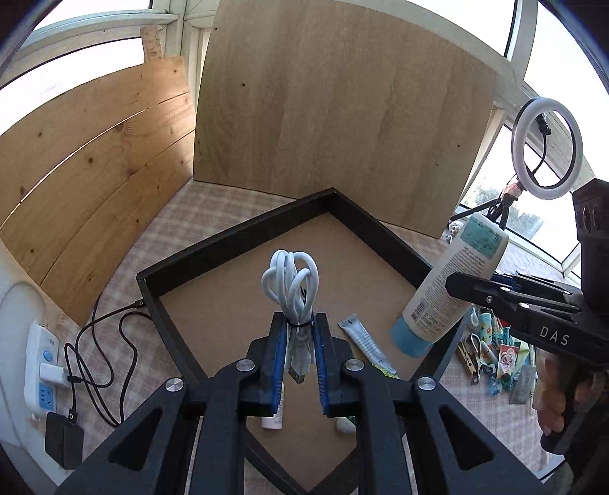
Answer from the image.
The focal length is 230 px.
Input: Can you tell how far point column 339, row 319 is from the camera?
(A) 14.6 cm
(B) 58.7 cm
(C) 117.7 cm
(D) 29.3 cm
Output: (D) 29.3 cm
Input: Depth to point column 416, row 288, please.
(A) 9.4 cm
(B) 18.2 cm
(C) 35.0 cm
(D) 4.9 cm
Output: (C) 35.0 cm
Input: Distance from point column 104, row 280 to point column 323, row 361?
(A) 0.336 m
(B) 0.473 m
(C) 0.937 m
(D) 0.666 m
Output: (A) 0.336 m
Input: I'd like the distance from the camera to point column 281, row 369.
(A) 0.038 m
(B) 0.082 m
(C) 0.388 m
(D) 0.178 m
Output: (B) 0.082 m
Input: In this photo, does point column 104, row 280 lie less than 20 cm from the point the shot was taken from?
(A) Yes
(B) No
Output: (B) No
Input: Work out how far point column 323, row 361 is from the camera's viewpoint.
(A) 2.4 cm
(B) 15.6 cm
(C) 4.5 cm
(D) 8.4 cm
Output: (D) 8.4 cm
